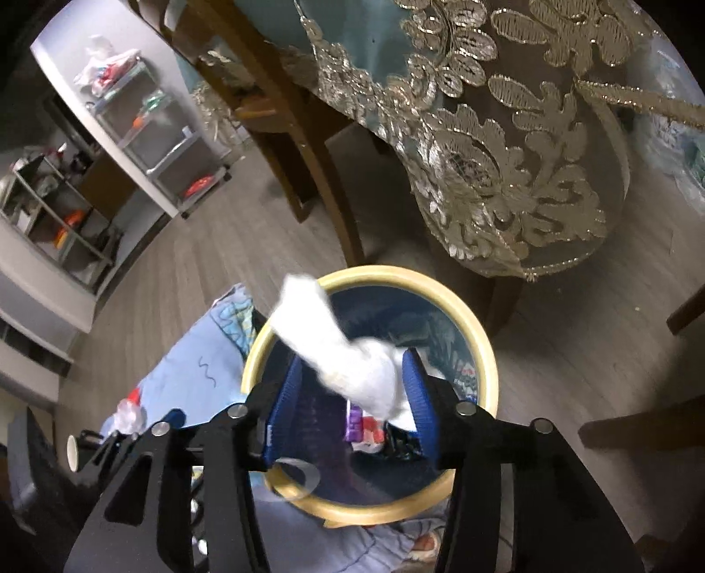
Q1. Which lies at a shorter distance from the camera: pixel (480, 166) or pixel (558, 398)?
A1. pixel (480, 166)

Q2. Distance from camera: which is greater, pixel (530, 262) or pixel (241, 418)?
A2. pixel (530, 262)

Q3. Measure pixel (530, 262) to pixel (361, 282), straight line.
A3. 176 mm

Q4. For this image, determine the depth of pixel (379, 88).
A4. 150 mm

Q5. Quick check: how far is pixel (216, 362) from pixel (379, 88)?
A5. 371 mm

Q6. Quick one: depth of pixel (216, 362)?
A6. 337 mm

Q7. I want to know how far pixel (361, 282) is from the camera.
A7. 296 mm

